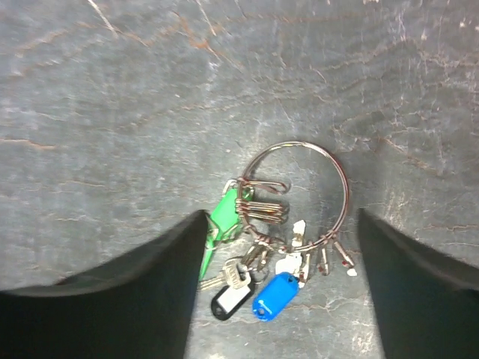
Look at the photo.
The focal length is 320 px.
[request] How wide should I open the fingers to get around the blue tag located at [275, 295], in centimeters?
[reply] around 2.2 cm
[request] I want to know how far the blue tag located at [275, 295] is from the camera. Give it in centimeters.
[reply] around 25.7 cm
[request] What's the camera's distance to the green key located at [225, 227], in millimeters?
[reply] around 262 mm
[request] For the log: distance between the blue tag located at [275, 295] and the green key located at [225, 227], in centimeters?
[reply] around 6.8 cm
